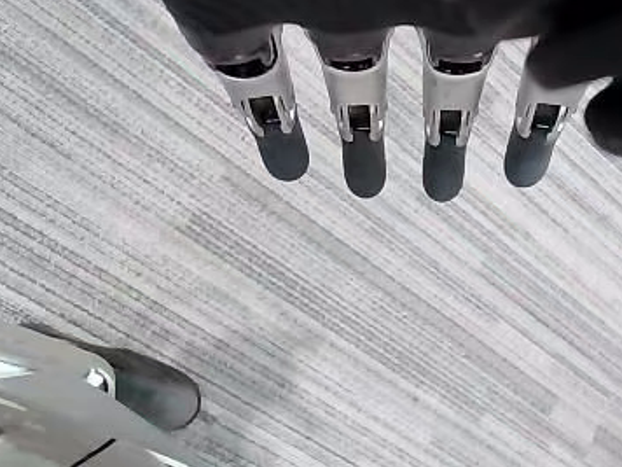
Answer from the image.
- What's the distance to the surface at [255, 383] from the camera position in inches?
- About 23.2 in
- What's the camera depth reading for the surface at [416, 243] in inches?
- About 26.3 in
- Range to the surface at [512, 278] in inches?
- About 27.2 in
